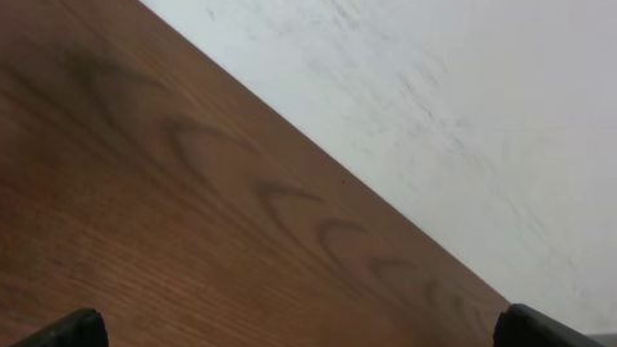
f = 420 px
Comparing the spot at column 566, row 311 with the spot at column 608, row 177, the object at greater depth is the spot at column 566, row 311.
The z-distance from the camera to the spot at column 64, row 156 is 29.7 centimetres.
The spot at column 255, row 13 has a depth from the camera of 38.3 centimetres.
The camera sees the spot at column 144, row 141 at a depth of 34.7 centimetres.
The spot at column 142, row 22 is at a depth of 38.2 centimetres.
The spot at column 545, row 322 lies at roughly 8.2 centimetres from the camera.
